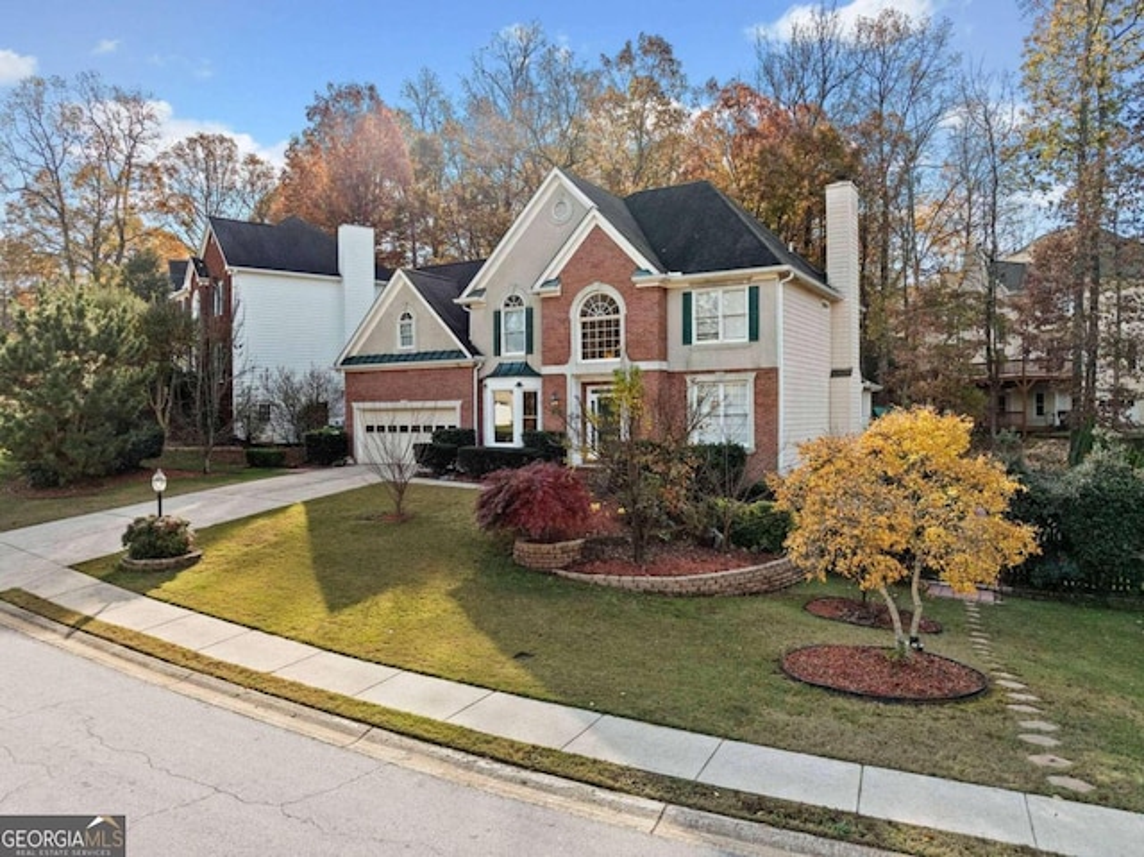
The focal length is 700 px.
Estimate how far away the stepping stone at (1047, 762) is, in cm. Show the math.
Edge pixels: (1027, 757), (1072, 764)
Physical size ≈ 35.2 cm
Apparent size = √((1072 − 1027)² + (764 − 757)²) = 46 px
Depth = focal length × physical size ÷ apparent size = 700 × 35.2 ÷ 46 = 535.7 cm
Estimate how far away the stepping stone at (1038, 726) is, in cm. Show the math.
Edge pixels: (1018, 722), (1058, 729)
Physical size ≈ 36.0 cm
Apparent size = √((1058 − 1018)² + (729 − 722)²) = 41 px
Depth = focal length × physical size ÷ apparent size = 700 × 36.0 ÷ 41 = 614.6 cm
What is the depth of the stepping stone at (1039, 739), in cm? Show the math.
Edge pixels: (1018, 733), (1060, 744)
Physical size ≈ 36.3 cm
Apparent size = √((1060 − 1018)² + (744 − 733)²) = 43 px
Depth = focal length × physical size ÷ apparent size = 700 × 36.3 ÷ 43 = 590.9 cm
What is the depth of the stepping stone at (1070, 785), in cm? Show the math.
Edge pixels: (1046, 778), (1094, 790)
Physical size ≈ 36.4 cm
Apparent size = √((1094 − 1046)² + (790 − 778)²) = 49 px
Depth = focal length × physical size ÷ apparent size = 700 × 36.4 ÷ 49 = 520.0 cm
